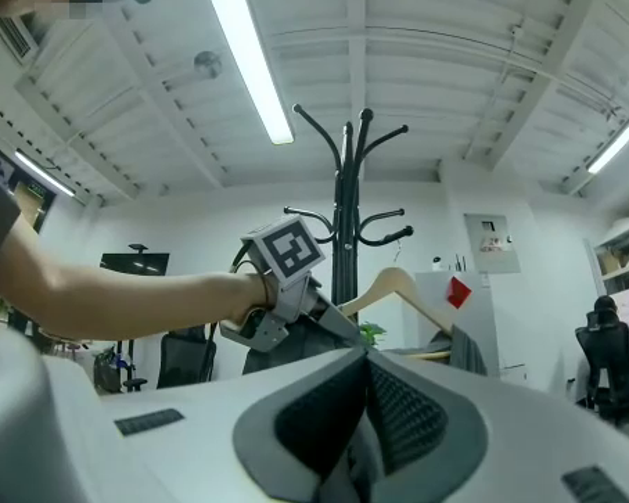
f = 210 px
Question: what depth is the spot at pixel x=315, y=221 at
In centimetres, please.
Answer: 204.7

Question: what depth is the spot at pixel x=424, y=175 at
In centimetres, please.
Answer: 203.1

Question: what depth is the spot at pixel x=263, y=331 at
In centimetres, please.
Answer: 22.5

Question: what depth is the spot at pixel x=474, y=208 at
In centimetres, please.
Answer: 154.0

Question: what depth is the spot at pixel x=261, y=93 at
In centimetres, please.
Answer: 113.7

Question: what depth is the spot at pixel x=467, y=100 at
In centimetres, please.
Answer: 119.2

